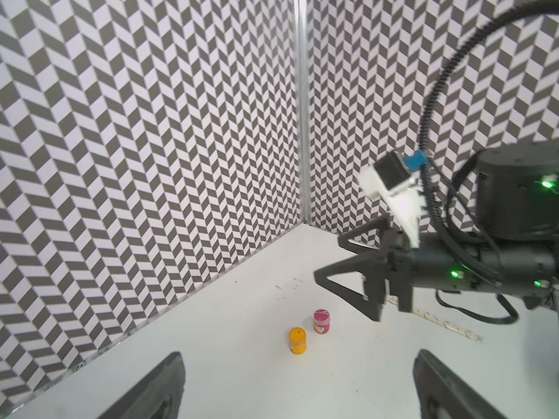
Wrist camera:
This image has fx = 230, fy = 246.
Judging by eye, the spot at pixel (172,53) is 18.8 in from the camera.
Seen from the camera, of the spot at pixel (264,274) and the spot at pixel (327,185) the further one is the spot at pixel (327,185).
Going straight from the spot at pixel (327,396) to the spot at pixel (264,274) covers 13.0 in.
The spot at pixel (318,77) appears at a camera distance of 28.8 in.
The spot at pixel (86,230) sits 17.1 in from the camera.
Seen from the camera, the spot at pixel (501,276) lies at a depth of 7.7 in.
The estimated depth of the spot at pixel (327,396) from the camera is 14.4 in.
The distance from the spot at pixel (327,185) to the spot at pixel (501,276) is 25.2 in.
